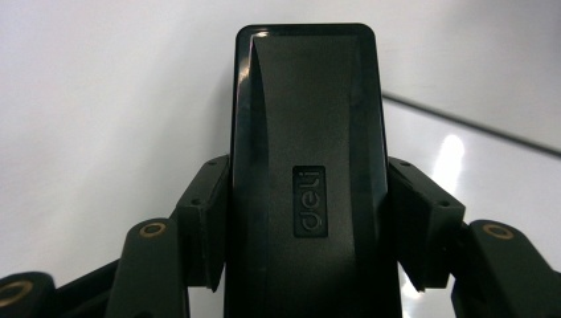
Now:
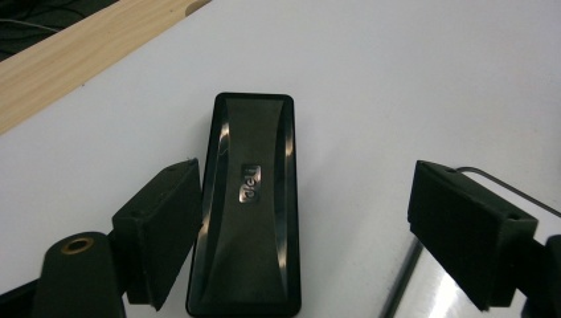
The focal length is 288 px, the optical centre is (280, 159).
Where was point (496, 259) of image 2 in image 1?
on the gripper
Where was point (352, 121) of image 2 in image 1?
[129, 53]
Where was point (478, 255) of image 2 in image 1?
on the gripper
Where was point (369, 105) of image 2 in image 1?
[153, 18]
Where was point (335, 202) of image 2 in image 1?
[110, 183]
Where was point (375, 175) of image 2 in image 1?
[161, 127]
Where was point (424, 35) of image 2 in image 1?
out of view
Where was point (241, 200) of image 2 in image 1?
moved
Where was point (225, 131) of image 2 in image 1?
moved
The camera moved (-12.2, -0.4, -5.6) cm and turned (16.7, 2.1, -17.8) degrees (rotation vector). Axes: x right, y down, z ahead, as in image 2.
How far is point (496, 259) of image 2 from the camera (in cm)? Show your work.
Match in image 1: it moves with the camera, so can't triangulate
Depth by eye ≈ 6.5 cm
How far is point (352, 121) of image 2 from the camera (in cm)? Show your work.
Match in image 1: (129, 53)
Lens distortion: small
With the camera's turn undone = (129, 53) rotated by (-16.7, -2.1, 17.8) degrees = (153, 100)
Shift in x = 153 − 352 = -199 px
Pixels from centre = 153 − 280 = -127 px
Depth = (focal length × move right − pixels from centre × move ahead) / shift = (288 × (-12.2) − (-127) × (-5.6)) / (-199) = (-3513.6 − 711.2) / (-199) = -4224.8 / (-199) = 21.2 cm
